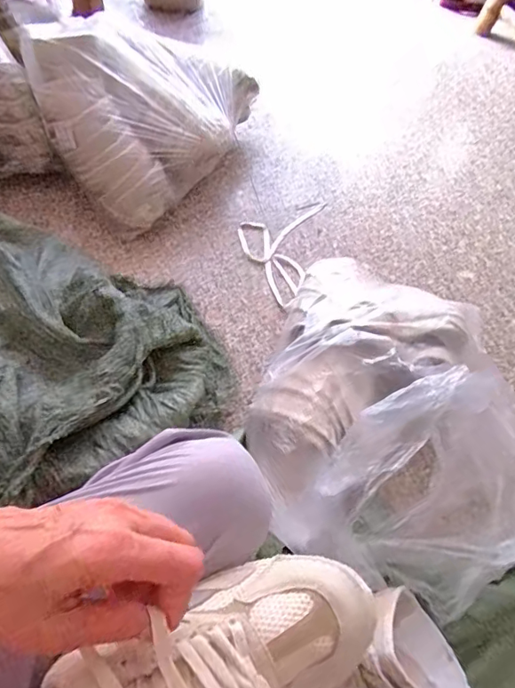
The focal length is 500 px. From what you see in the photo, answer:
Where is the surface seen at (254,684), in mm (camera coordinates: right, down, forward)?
(-2, 202, 296)

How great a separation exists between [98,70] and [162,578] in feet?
3.225

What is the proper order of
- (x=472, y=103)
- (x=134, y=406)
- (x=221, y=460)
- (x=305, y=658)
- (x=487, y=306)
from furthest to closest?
(x=472, y=103) → (x=487, y=306) → (x=134, y=406) → (x=221, y=460) → (x=305, y=658)

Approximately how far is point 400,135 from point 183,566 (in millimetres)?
1377

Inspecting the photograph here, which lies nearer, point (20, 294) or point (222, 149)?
point (20, 294)

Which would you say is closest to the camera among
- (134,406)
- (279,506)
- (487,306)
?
(279,506)

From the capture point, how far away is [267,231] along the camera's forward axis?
43.80 inches

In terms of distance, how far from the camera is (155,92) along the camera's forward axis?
1.029m

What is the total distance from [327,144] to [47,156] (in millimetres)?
692

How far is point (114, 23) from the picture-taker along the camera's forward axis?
1.033 m

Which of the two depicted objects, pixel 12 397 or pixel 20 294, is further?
pixel 20 294

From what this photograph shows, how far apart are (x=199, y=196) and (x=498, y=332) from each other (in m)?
0.709

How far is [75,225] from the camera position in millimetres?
1093

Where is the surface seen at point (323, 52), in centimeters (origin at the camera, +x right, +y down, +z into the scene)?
(21.4, -93.9, 161.2)

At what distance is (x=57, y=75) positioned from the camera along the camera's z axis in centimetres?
94.3

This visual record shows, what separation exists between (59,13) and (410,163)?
0.890 m

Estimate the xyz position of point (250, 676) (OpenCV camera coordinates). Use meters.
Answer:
(-0.004, 0.198, 0.298)

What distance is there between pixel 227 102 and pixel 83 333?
25.92 inches

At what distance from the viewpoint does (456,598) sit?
2.265 feet

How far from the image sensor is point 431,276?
1090 millimetres

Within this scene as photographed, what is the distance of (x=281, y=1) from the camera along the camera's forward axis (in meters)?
1.668

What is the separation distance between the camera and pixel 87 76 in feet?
3.119

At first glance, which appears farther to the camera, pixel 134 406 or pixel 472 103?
pixel 472 103
